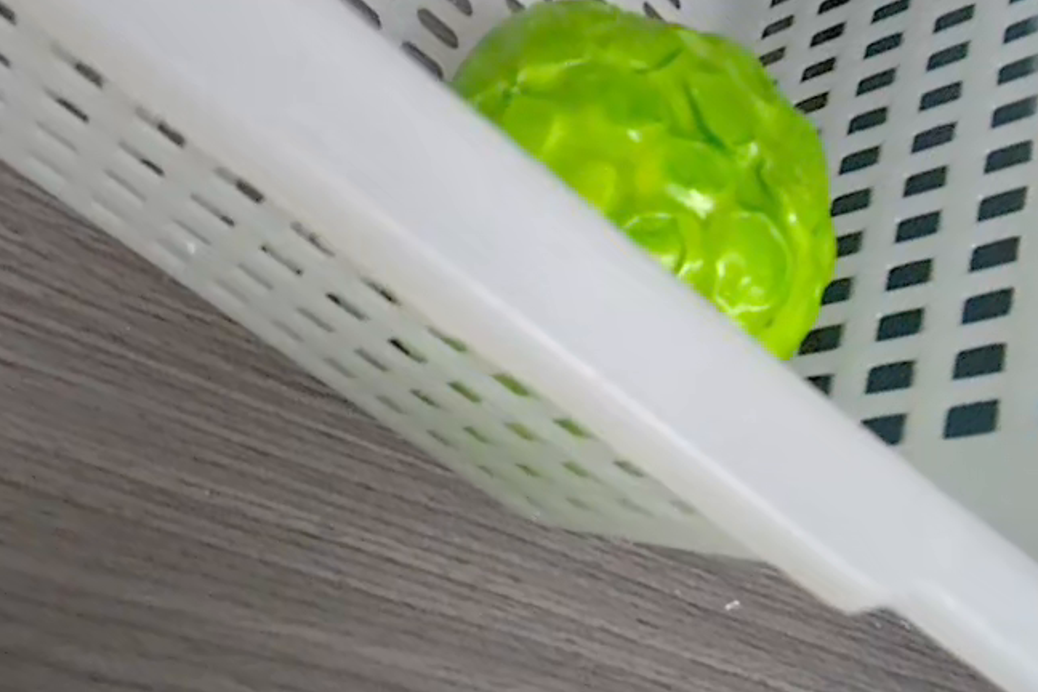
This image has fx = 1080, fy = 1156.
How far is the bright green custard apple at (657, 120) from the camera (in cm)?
15.8
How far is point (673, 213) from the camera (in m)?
0.152
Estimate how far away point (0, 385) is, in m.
0.167
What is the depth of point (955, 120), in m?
0.201
